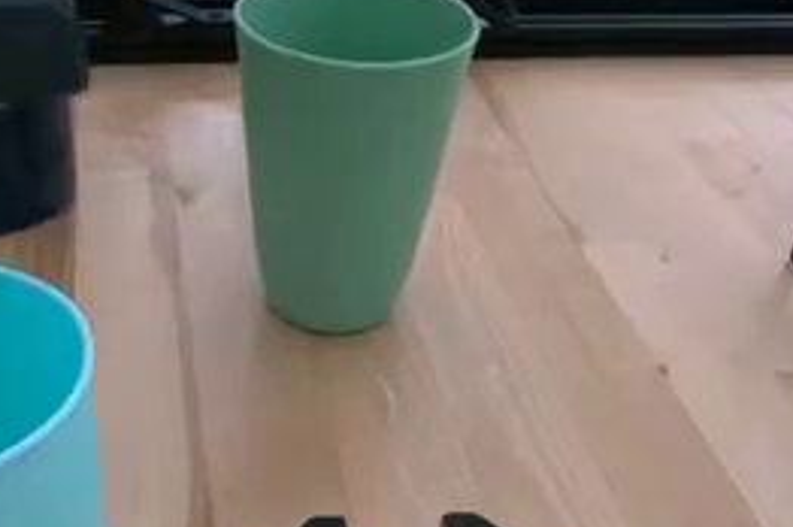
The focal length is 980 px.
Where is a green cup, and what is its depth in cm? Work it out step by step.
Pixel: (355, 37)
Opposite edges: (249, 152), (443, 152)
Size in the image = 443 - 249 = 194 px
Actual size ≈ 6.9 cm
Depth = focal length * actual size / size in the image = 980 * 6.9 / 194 = 34.9 cm
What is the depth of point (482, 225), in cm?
47.0
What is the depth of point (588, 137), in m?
0.546
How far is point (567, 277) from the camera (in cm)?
44.1
